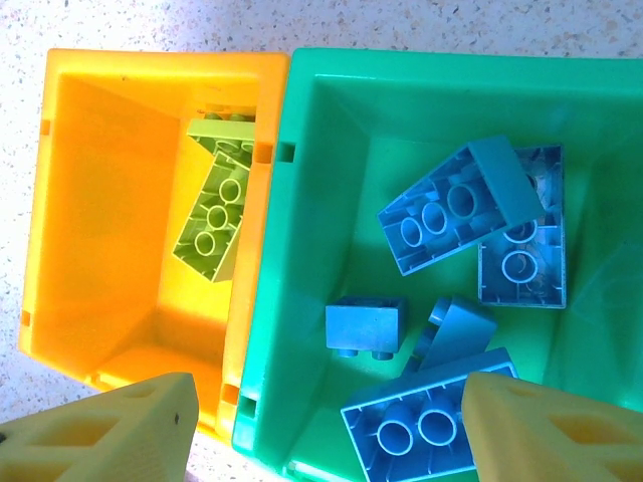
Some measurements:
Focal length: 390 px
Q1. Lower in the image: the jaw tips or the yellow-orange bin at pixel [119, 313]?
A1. the jaw tips

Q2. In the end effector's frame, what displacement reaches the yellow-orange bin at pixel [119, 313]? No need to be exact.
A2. left: 12 cm, down: 6 cm, forward: 12 cm

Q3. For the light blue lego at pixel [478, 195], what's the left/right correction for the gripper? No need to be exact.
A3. right: 5 cm

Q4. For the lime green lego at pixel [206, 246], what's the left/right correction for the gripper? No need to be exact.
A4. left: 7 cm

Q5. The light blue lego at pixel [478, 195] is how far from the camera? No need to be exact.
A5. about 14 cm

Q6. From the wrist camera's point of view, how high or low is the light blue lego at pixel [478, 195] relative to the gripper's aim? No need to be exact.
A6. up: 3 cm

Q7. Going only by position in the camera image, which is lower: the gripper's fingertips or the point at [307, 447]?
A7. the point at [307, 447]

